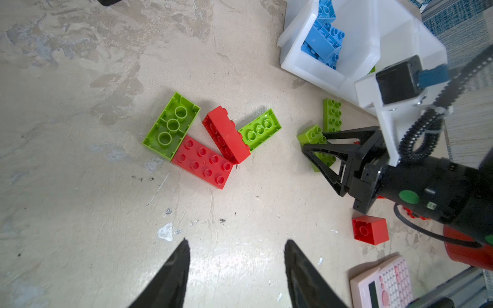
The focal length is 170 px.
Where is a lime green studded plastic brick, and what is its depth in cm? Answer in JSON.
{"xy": [168, 132], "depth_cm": 18.1}
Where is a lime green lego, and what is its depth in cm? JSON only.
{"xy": [312, 136], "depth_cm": 26.8}
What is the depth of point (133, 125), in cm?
18.8
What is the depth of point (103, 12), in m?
0.193
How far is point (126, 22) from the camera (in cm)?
20.0
